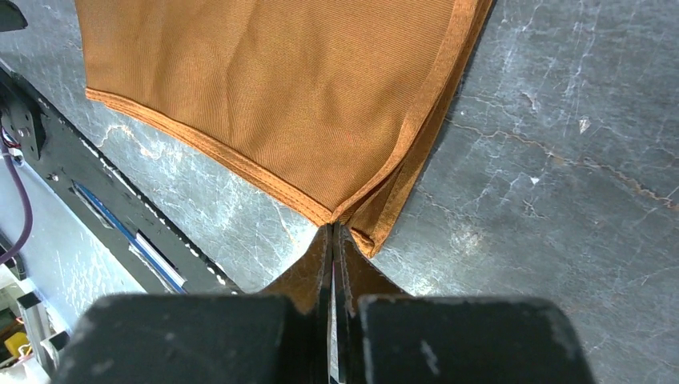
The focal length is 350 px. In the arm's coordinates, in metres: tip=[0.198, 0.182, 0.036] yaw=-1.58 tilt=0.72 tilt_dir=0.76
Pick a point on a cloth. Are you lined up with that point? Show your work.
Cloth: pixel (300, 87)
Spot straight below the gripper: (363, 208)
Gap right in the image: about -0.037 m
Gap up in the image: about 0.056 m
Image right, in the arm's axes = (cos(yaw), sin(yaw)) = (cos(-1.58), sin(-1.58)) = (-0.009, -1.000)
Image up, in the arm's axes = (-sin(yaw), cos(yaw)) = (1.000, -0.009)
Move = gap right * image right + gap up * image up = -0.037 * (-0.009, -1.000) + 0.056 * (1.000, -0.009) = (0.056, 0.036) m
Goal = tip + move = (0.198, 0.182) + (0.056, 0.036) = (0.254, 0.218) m
Length of the move = sqrt(0.056^2 + 0.036^2) = 0.067 m
Lined up (within 0.02 m)? 0.067 >= 0.02, so no
